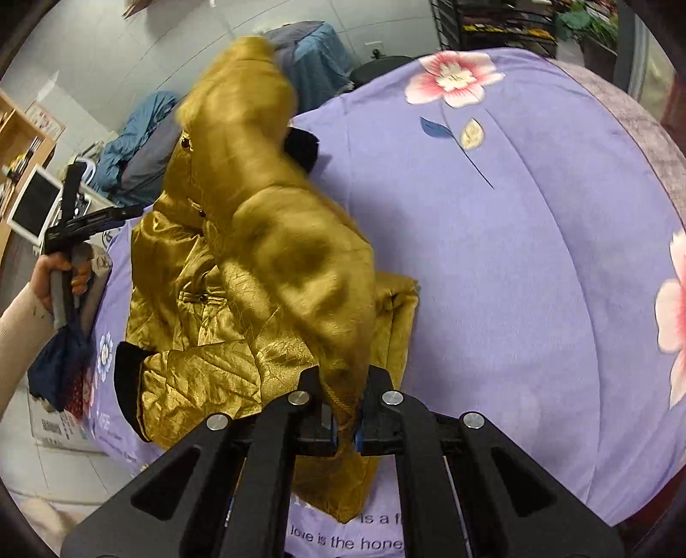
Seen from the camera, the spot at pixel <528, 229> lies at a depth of 8.0 inches.
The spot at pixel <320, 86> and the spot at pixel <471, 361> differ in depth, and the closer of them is the spot at pixel <471, 361>.
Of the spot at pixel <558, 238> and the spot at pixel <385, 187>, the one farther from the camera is the spot at pixel <385, 187>.
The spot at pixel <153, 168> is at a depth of 41.4 inches.
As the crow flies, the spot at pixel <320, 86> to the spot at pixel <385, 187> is 31.1 inches.
